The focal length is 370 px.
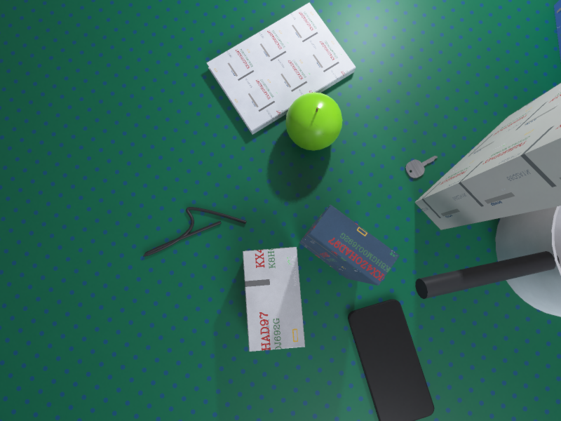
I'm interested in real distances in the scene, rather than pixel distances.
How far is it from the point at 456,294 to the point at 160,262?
1.394 feet

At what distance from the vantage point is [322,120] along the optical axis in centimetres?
48.6

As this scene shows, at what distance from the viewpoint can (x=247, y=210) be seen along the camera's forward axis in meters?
0.540

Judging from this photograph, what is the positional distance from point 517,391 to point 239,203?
467 millimetres

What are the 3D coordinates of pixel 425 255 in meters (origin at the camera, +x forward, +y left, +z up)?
(0.533, -0.210, -0.065)

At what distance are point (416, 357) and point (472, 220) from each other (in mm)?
204

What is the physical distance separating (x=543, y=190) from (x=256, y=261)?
0.309m

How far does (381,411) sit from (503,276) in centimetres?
24.3

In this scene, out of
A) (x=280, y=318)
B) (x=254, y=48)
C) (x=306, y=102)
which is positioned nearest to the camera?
(x=280, y=318)

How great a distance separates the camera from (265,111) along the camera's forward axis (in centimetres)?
54.7

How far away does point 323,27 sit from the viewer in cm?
56.7

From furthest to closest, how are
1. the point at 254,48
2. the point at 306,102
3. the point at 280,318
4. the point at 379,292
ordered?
the point at 254,48, the point at 379,292, the point at 306,102, the point at 280,318

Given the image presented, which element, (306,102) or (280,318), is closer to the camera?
(280,318)

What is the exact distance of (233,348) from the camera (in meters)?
0.513

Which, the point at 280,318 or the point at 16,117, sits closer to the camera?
the point at 280,318

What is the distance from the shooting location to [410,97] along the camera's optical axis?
56.8 cm

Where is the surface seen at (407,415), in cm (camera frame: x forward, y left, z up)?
(49.5, -17.0, -27.5)

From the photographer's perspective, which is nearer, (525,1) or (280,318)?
(280,318)

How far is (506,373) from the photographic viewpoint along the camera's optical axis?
51.2 cm

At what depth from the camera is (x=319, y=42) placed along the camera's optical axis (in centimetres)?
56.3

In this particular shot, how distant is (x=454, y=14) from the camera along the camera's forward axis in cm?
58.8

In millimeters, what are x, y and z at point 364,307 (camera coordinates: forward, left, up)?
(518, -118, -136)

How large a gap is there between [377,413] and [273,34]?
564 mm
